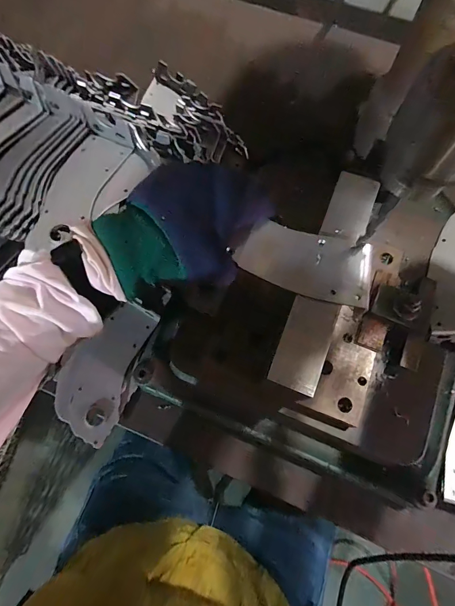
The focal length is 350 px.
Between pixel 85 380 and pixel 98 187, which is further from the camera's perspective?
pixel 85 380

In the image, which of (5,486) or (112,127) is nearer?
(112,127)

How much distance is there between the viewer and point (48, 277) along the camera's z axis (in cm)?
24.4

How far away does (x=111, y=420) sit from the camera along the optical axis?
431 millimetres

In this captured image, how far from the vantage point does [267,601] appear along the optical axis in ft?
1.43

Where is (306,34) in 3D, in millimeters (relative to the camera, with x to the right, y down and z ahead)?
(154, -520, 672)

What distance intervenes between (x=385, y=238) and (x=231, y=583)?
1.468 ft

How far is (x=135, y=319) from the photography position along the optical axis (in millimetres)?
468

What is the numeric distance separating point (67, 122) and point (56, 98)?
2.6 centimetres

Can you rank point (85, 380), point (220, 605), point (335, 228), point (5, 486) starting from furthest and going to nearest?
point (5, 486), point (85, 380), point (220, 605), point (335, 228)

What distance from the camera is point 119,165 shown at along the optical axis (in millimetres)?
413

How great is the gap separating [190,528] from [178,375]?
0.659ft

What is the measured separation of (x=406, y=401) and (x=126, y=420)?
0.34 metres

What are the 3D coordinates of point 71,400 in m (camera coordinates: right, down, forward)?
(-0.190, 0.119, 0.429)

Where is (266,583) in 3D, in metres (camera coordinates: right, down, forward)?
(0.051, 0.363, 0.454)

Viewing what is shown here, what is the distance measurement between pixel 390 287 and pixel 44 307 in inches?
13.20

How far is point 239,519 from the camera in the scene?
0.53 meters

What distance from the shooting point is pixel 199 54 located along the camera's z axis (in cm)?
72.0

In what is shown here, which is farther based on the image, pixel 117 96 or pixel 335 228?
pixel 117 96

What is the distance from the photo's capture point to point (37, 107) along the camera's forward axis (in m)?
0.40

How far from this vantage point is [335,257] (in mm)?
307

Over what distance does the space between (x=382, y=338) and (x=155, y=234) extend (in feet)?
0.88

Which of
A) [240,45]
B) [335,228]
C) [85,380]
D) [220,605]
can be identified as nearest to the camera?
[335,228]
